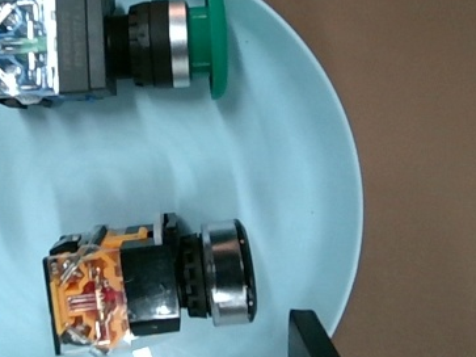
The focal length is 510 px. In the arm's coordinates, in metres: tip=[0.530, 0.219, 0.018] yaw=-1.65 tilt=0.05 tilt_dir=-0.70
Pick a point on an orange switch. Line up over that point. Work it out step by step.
Orange switch: pixel (144, 286)
Where the gripper would land: (141, 322)
Offset right in the image ≈ 0.002 m
Offset up in the image ≈ 0.013 m
Image right, in the arm's axes = (cos(yaw), sin(yaw)) = (cos(-1.65), sin(-1.65)) = (-0.079, -0.997)
Image up, in the arm's axes = (-sin(yaw), cos(yaw)) = (0.997, -0.079)
Move = offset right · image right + offset up · image up = 0.002 · (-0.079, -0.997) + 0.013 · (0.997, -0.079) = (0.013, -0.003) m
New position = tip + move = (0.530, 0.219) + (0.013, -0.003) = (0.543, 0.216) m
Length of the move = √(0.013² + (-0.003)²) = 0.013 m
Already lined up (within 0.02 m)? 0.013 < 0.02, so yes
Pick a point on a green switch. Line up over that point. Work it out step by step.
Green switch: pixel (97, 46)
Where the gripper would land: (141, 322)
Offset right in the image ≈ -0.011 m
Offset up in the image ≈ 0.088 m
Image right, in the arm's axes = (cos(yaw), sin(yaw)) = (cos(-1.65), sin(-1.65)) = (-0.079, -0.997)
Image up, in the arm's axes = (-sin(yaw), cos(yaw)) = (0.997, -0.079)
Move = offset right · image right + offset up · image up = -0.011 · (-0.079, -0.997) + 0.088 · (0.997, -0.079) = (0.089, 0.004) m
New position = tip + move = (0.530, 0.219) + (0.089, 0.004) = (0.619, 0.223) m
Length of the move = √(0.089² + 0.004²) = 0.089 m
Already lined up (within 0.02 m)? 0.089 ≥ 0.02, so no
